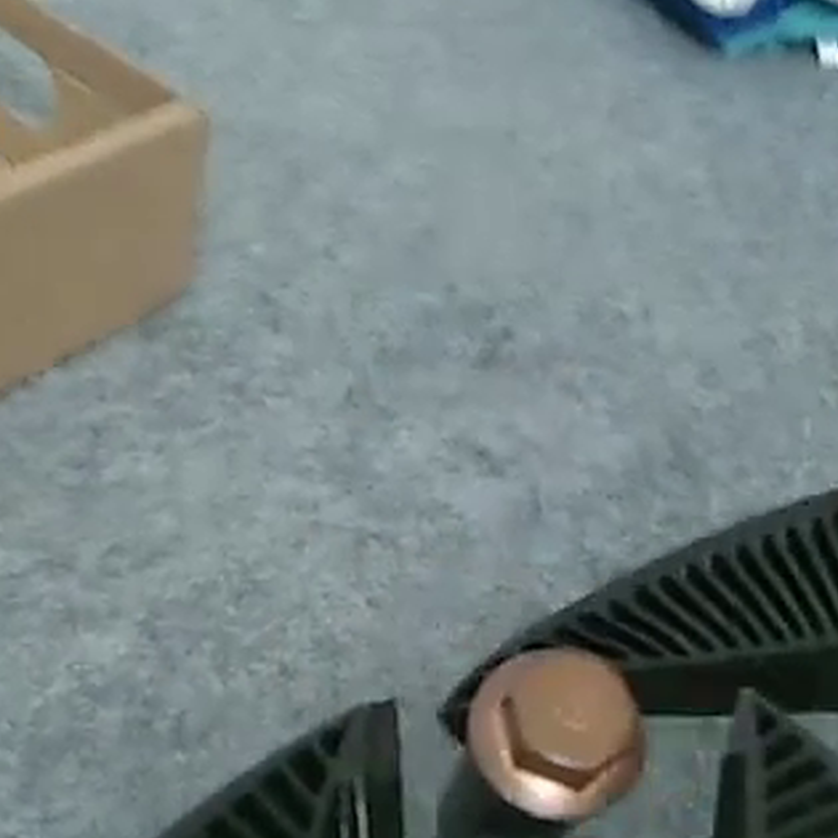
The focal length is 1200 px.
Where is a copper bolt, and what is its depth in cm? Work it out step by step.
Pixel: (552, 722)
Endpoints: (479, 769), (635, 700)
Span in the image = √((635 − 479)² + (769 − 700)²) = 171 px
Real span ≈ 1.8 cm
Depth = focal length × real span ÷ span in the image = 1200 × 1.8 ÷ 171 = 12.6 cm
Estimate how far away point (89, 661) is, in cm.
25.1
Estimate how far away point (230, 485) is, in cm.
28.6
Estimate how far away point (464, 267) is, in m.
0.354
